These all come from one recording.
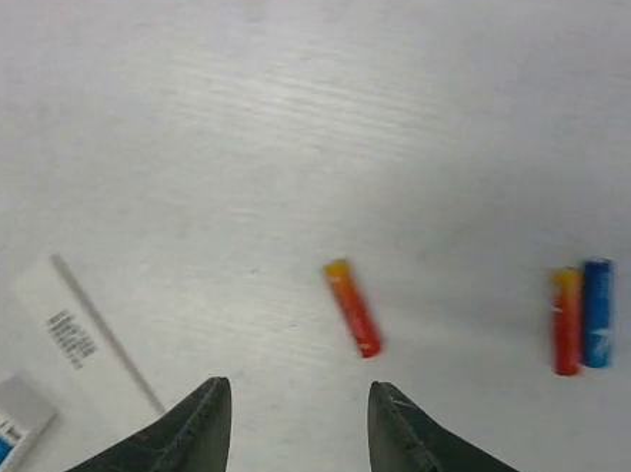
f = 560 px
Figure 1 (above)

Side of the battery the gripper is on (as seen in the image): left
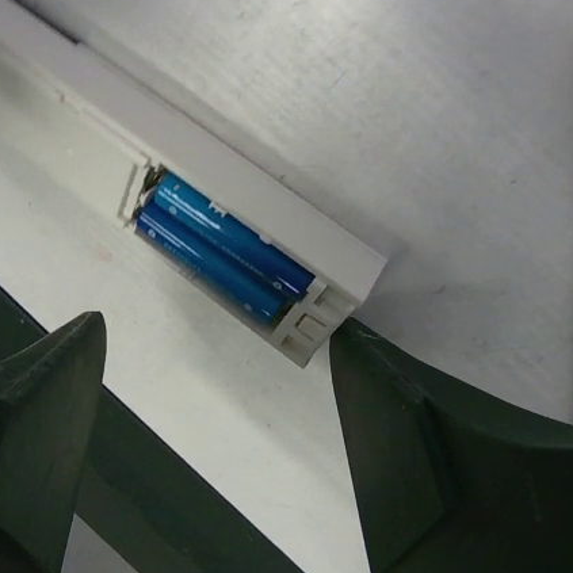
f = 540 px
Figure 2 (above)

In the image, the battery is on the left.
